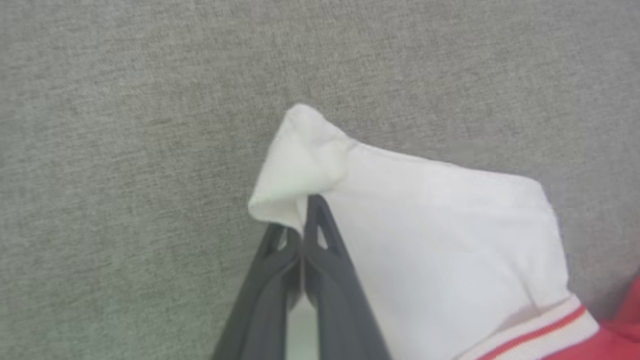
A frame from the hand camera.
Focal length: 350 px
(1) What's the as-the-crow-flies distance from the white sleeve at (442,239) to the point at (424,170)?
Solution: That's roughly 29 mm.
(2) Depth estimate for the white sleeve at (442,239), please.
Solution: I'd say 139 mm.
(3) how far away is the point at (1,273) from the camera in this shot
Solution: About 115 mm.
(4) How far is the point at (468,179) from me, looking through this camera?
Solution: Maybe 143 mm.
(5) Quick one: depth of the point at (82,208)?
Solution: Looks like 122 mm.
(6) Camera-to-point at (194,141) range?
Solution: Its depth is about 131 mm.
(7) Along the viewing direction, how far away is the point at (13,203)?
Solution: Depth: 118 mm.
